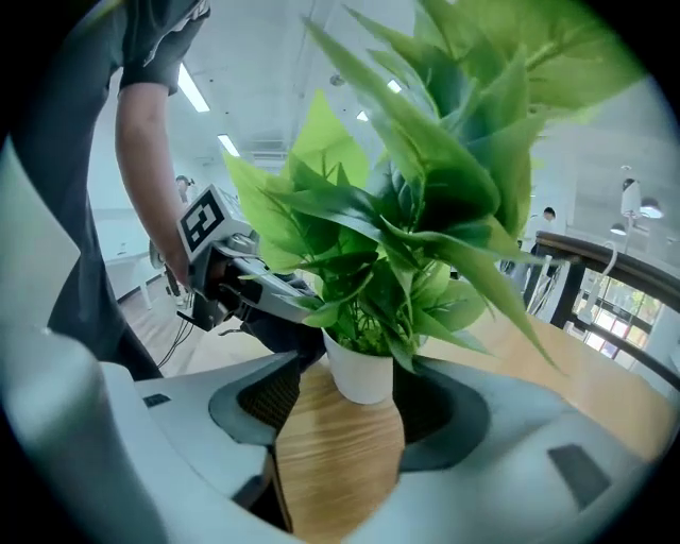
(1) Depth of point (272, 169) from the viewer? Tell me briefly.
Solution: Somewhere near 4.1 metres.
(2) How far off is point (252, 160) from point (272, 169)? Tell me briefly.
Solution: Straight line: 0.6 metres.
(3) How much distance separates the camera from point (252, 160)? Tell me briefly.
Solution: That's 3.7 metres.
